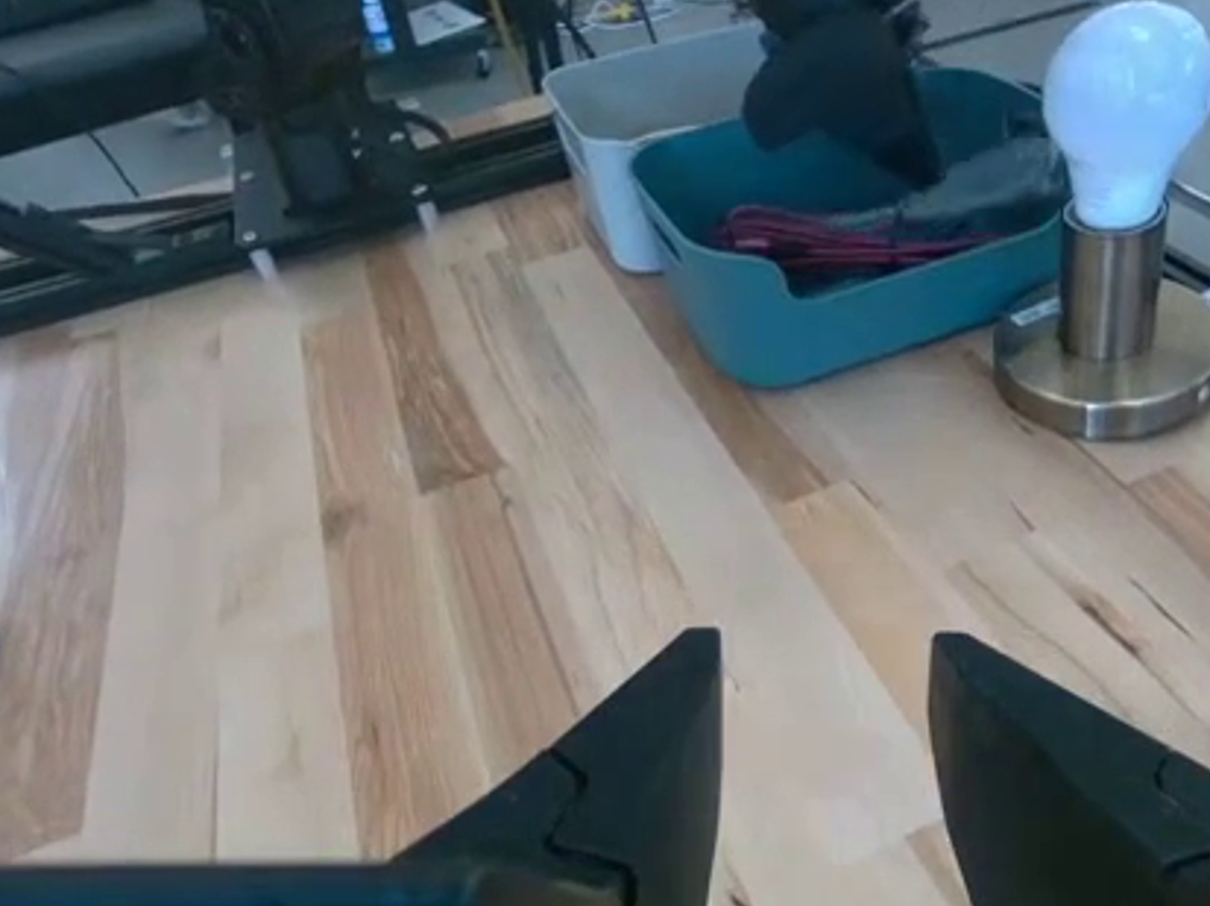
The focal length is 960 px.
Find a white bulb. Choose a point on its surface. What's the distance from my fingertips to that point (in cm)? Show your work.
Where the fingertips would meet: pixel (830, 668), depth ≈ 10.9 cm
White bulb: pixel (1129, 89), depth ≈ 32.5 cm
Forward = object depth - fingertip depth = 32.5 - 10.9 = 21.6 cm
Right of the fingertips ≈ 12.3 cm
Down from the fingertips ≈ -16.1 cm
Total distance = √(forward² + right² + down²) = √(21.6² + 12.3² + (-16.1)²) = 29.6 cm
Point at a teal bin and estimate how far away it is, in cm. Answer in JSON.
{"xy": [777, 338], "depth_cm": 41.8}
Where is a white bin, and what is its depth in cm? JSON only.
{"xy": [660, 89], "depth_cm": 60.0}
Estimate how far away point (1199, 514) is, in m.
0.360
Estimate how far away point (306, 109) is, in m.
0.580
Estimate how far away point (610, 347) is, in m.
0.491
